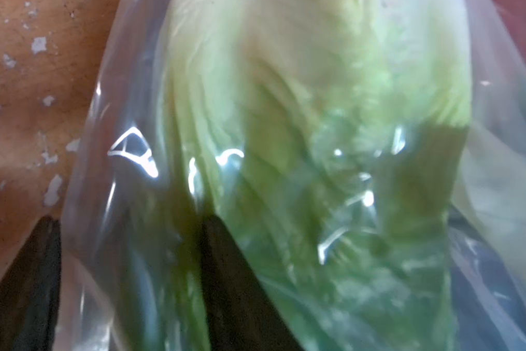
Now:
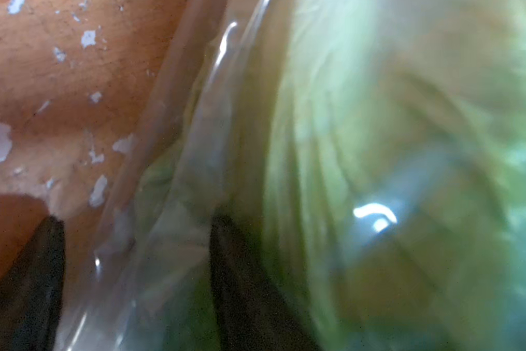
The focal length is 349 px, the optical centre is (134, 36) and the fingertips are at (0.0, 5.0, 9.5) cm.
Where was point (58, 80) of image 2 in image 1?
[9, 86]
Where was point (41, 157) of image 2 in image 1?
out of view
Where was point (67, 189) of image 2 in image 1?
[20, 190]
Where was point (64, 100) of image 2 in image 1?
[15, 105]
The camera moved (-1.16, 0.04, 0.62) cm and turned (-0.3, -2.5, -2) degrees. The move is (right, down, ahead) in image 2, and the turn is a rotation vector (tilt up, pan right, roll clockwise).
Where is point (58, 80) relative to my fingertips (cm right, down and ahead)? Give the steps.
Same point in image 1: (9, 86)
Lens distortion: small
With the camera's turn undone = (9, 86) rotated by (0.3, 2.5, 2) degrees = (24, 79)
Disparity in x = 24 - 58 = -34 px
Pixels from centre = 24 - 134 = -110 px
Depth = (focal length × move right - pixels from centre × move ahead) / disparity = (349 × (-1.16) - (-110) × 0.62) / (-34) = (-404.84 - (-68.2)) / (-34) = -336.64 / (-34) = 9.9 cm
Right of the camera = (x - centre x) × depth / focal length = (58 - 134) × 9.9 / 349 = -2.2 cm
Down from the camera = (y - centre y) × depth / focal length = (80 - 36) × 9.9 / 349 = 1.2 cm
Offset = (right, down, depth) - fingertips = (-2.2, 1.2, 9.9) - (0.0, 5.0, 9.5) = (-2.2, -3.8, 0.4) cm
Between the fingers? no
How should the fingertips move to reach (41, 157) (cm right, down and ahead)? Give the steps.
Same point in image 1: out of view, so can't triangulate
Depth ≈ 9.6 cm
Right of the camera ≈ -2.6 cm
Down from the camera ≈ 3.1 cm
Offset = (right, down, depth) - fingertips = (-2.6, 3.1, 9.6) - (0.0, 5.0, 9.5) = (-2.6, -1.9, 0.1) cm
Between the fingers? maybe
